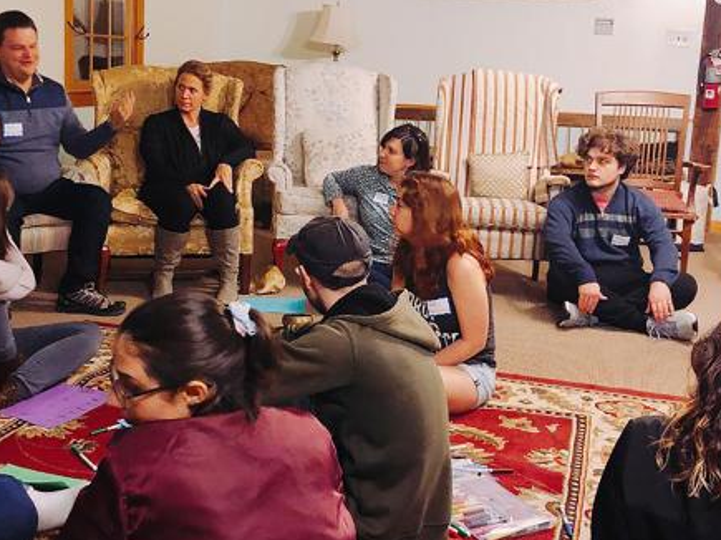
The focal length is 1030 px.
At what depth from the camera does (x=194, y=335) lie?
144 centimetres

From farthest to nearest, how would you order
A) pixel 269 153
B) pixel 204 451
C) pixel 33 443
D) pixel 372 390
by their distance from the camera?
pixel 269 153
pixel 33 443
pixel 372 390
pixel 204 451

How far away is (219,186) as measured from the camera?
181 inches

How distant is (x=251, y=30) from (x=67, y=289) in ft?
13.7

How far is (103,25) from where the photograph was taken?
653 cm

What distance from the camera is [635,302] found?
442cm

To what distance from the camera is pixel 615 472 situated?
5.29ft

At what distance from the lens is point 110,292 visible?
15.3 ft

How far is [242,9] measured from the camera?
26.2ft

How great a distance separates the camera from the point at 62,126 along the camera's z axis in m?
4.49

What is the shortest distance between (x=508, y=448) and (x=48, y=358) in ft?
4.76

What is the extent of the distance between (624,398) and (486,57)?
4.58 meters

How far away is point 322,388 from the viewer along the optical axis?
80.5 inches

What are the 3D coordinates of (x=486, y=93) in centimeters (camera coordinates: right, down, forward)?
(70, -98, 570)

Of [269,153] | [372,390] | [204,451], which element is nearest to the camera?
[204,451]

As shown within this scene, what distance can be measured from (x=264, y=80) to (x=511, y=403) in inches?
157

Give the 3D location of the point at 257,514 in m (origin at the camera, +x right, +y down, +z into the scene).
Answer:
(-0.14, 0.32, 1.36)

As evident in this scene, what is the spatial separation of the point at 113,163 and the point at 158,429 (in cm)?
368

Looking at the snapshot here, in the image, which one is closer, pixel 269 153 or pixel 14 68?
pixel 14 68

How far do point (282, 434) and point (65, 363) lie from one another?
78.9 inches

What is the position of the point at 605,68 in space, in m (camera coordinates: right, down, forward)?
(1.76, -1.45, 7.42)

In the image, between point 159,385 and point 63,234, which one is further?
point 63,234

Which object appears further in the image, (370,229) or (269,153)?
(269,153)
